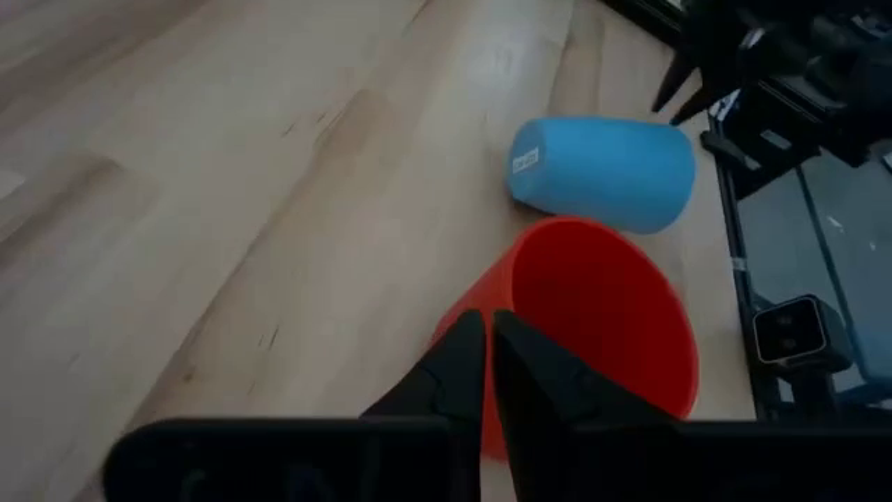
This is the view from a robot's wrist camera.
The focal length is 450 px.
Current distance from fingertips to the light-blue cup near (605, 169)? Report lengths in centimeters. around 20.6 centimetres
